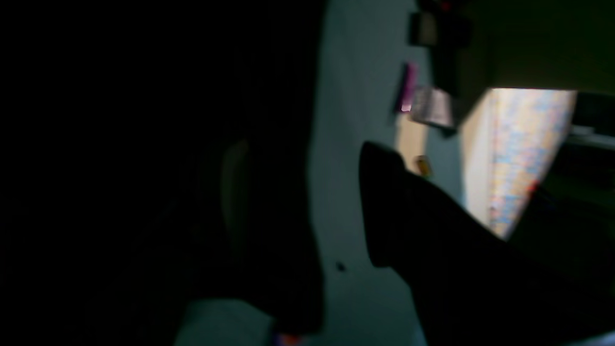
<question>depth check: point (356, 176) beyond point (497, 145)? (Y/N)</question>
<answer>N</answer>
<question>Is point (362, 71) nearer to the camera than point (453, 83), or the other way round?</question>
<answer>Point (362, 71)</answer>
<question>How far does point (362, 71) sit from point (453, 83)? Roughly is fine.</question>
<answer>0.22 m</answer>
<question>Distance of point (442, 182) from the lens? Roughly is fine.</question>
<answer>0.53 m</answer>
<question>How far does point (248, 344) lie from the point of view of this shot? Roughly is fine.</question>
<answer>0.31 m</answer>
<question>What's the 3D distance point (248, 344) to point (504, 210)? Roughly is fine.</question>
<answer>0.84 m</answer>
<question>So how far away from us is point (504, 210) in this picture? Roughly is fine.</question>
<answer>0.85 m</answer>
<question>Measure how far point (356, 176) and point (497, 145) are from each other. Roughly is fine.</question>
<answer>0.49 m</answer>
